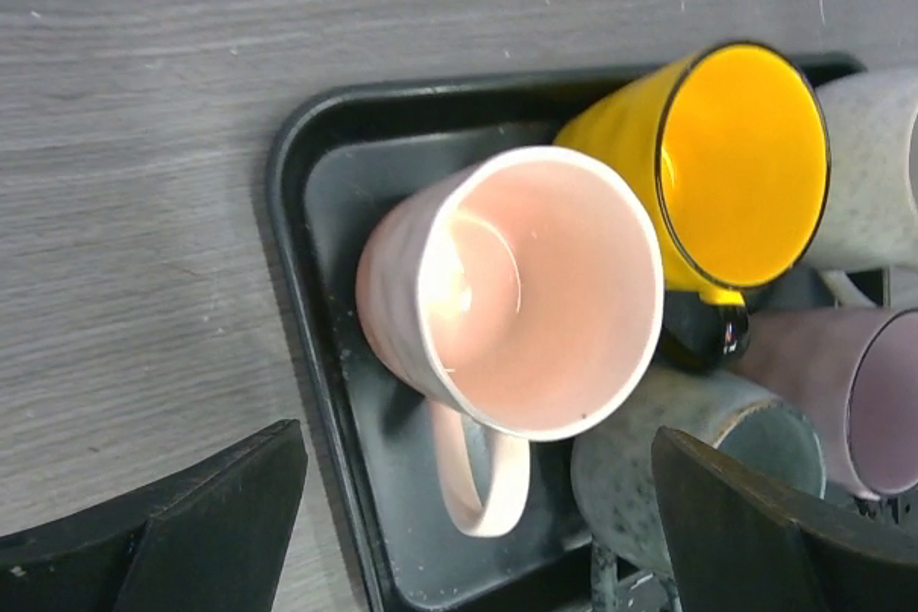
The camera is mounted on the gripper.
Operator: how far do I still have to push forward to be even with the tray near (452, 596)
I need it in m.
Robot: ~0.012 m
Operator: What's the range from the camera to the pink mug near (510, 284)? I need it in m.
Robot: ~0.262 m
Operator: How far to the side of the end effector does the tray near (452, 596) lie? I need it in m.
Robot: 0.013 m to the left
